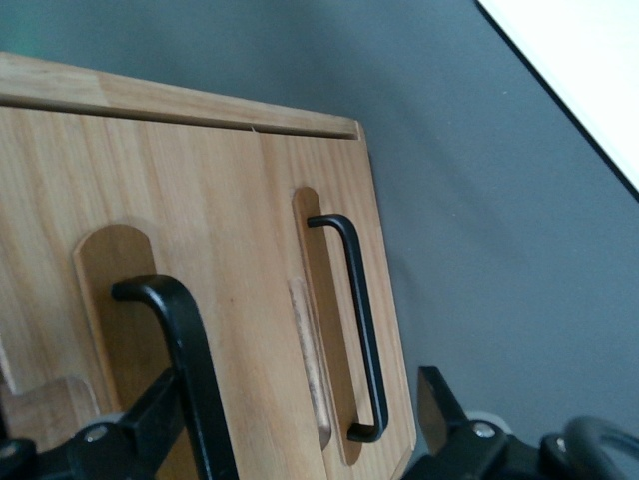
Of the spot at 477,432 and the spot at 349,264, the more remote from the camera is the spot at 349,264.
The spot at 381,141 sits 36.6 centimetres from the camera.
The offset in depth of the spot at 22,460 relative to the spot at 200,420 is -4.3 centimetres.
